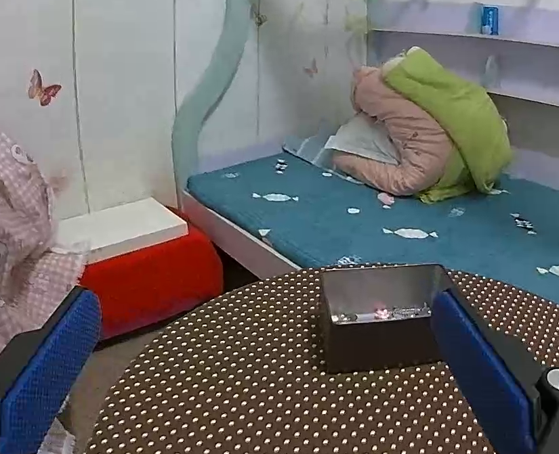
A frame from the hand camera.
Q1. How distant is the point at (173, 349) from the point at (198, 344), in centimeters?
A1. 2.9

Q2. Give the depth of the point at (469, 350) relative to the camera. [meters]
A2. 0.092

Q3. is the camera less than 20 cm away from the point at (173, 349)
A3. No.

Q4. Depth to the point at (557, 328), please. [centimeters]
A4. 42.1

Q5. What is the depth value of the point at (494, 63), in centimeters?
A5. 153.4

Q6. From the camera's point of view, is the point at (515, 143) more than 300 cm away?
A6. No.

